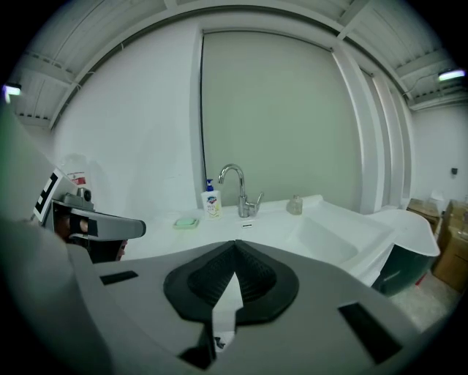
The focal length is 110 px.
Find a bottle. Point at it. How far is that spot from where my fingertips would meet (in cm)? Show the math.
Where the fingertips would meet: pixel (228, 238), depth ≈ 10.7 cm
Bottle: pixel (210, 197), depth ≈ 49.8 cm
Ahead = object depth - fingertip depth = 49.8 - 10.7 = 39.1 cm
Right of the fingertips ≈ -10.7 cm
Down from the fingertips ≈ -0.2 cm
Distance = √(ahead² + right² + down²) = √(39.1² + (-10.7)² + (-0.2)²) = 40.5 cm
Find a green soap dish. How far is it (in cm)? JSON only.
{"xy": [191, 223], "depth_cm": 49.8}
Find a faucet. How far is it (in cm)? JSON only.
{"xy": [247, 209], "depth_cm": 51.8}
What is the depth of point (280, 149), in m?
0.71
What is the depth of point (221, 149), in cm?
69.8
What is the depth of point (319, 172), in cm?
73.8
